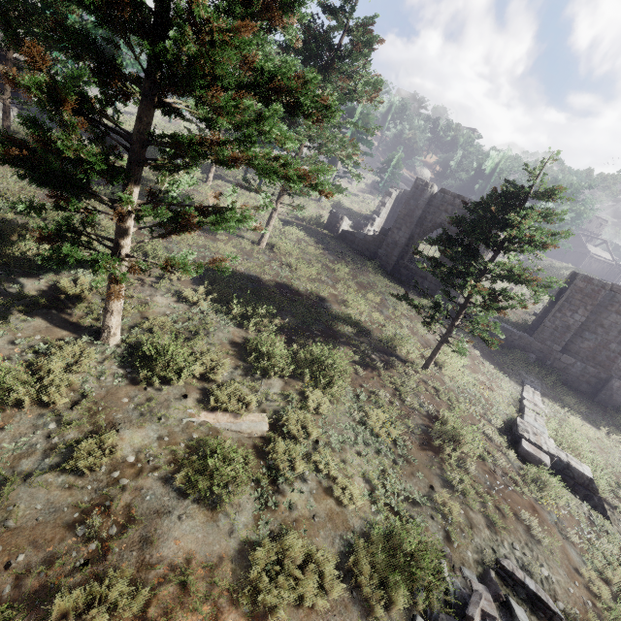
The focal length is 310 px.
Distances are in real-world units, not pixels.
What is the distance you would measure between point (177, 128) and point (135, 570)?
4474 centimetres

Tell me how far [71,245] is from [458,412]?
11874 mm

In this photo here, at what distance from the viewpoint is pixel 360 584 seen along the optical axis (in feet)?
17.5

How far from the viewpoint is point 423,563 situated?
5.73 metres

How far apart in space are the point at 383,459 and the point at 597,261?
67847mm

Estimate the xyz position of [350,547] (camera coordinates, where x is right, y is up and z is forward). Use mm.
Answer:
(753, -4438, 5809)

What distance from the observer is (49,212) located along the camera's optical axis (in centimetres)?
1134

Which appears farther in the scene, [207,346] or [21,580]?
[207,346]

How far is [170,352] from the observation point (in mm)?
7254

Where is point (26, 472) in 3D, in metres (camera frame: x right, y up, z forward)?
(-4.36, -2.48, 4.77)

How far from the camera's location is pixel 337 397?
29.0 feet

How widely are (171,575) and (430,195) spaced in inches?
834

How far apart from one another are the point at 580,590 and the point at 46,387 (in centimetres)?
1221

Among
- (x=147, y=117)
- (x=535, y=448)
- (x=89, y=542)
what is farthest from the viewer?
(x=535, y=448)

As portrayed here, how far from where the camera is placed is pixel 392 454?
8.19 meters

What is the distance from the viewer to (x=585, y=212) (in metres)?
48.0

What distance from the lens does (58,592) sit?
3.80m

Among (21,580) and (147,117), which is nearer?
(21,580)

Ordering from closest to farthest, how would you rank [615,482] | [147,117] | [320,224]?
[147,117]
[615,482]
[320,224]

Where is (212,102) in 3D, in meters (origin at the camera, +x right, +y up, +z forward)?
(-1.46, 3.11, 4.64)

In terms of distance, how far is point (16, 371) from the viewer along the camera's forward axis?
6.08 metres

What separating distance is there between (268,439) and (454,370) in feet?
32.7

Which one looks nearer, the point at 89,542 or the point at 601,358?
the point at 89,542
